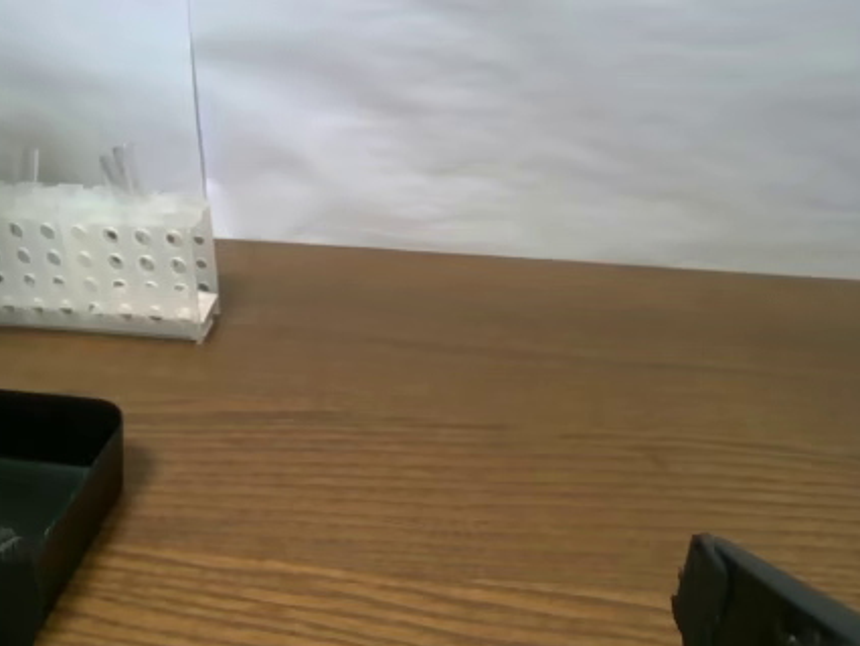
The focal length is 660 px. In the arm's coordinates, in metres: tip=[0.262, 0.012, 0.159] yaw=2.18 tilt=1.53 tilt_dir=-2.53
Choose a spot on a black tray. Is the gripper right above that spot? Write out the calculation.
Black tray: pixel (96, 476)
Spot straight below the gripper: below the picture
Offset right in the picture ≈ -0.121 m
Offset up in the picture ≈ 0.167 m
Picture right, in the arm's axes = (cos(yaw), sin(yaw)) = (cos(2.18), sin(2.18)) = (-0.572, 0.820)
Picture up, in the arm's axes = (-sin(yaw), cos(yaw)) = (-0.820, -0.572)
Move = offset right × picture right + offset up × picture up = -0.121 × (-0.572, 0.820) + 0.167 × (-0.820, -0.572) = (-0.068, -0.195) m
New position = tip + move = (0.262, 0.012) + (-0.068, -0.195) = (0.194, -0.183) m
Length of the move = √((-0.068)² + (-0.195)²) = 0.207 m
Lined up (within 0.02 m)? 0.207 ≥ 0.02, so no
